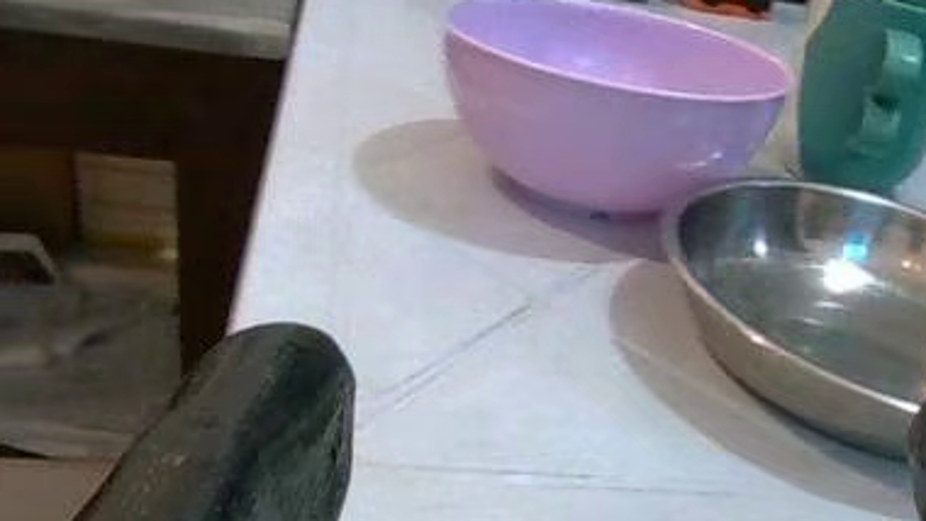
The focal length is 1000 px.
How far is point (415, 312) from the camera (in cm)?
31.8
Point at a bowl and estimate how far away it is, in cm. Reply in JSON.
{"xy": [605, 105], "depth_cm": 34.1}
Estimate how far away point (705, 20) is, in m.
0.783
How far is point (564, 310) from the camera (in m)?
0.335
